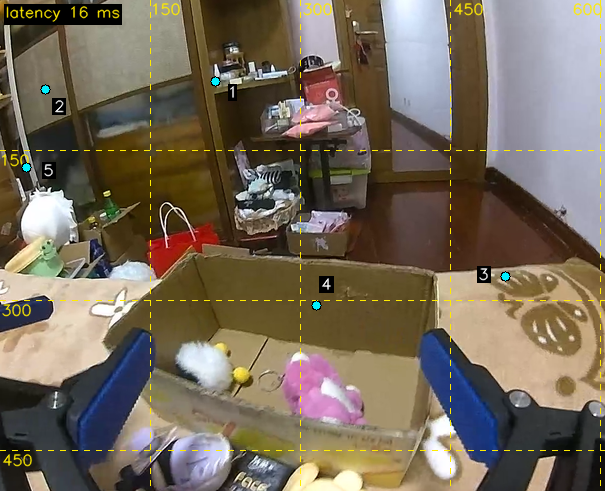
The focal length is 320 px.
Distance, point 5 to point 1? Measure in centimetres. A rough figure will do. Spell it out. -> one hundred twenty-four centimetres
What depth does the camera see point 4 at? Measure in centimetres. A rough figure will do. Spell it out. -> thirty-one centimetres
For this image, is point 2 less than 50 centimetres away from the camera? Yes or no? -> no
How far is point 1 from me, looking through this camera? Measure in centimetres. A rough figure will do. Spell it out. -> one hundred fourteen centimetres
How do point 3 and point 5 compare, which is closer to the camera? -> point 3
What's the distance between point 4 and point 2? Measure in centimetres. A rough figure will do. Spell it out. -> one hundred seventy-eight centimetres
